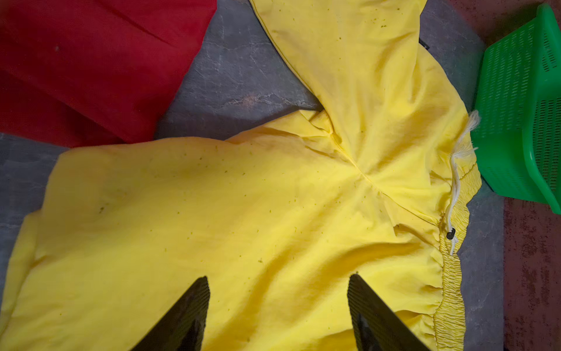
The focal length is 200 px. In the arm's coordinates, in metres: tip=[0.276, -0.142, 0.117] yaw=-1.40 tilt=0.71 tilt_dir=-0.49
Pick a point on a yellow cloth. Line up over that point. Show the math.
Yellow cloth: pixel (312, 200)
Going straight down, the gripper lands at: (226, 241)
Offset right in the image ≈ 0.097 m
Offset up in the image ≈ 0.032 m
Image right, in the arm's axes = (cos(yaw), sin(yaw)) = (cos(-1.40), sin(-1.40)) = (0.170, -0.985)
Image up, in the arm's axes = (-sin(yaw), cos(yaw)) = (0.985, 0.170)
Move = offset right * image right + offset up * image up = 0.097 * (0.170, -0.985) + 0.032 * (0.985, 0.170) = (0.048, -0.090) m
Target = tip + move = (0.276, -0.142) + (0.048, -0.090) = (0.324, -0.232) m
Distance to move = sqrt(0.048^2 + (-0.090)^2) = 0.102 m
Lined up already (within 0.02 m)? 0.102 >= 0.02, so no
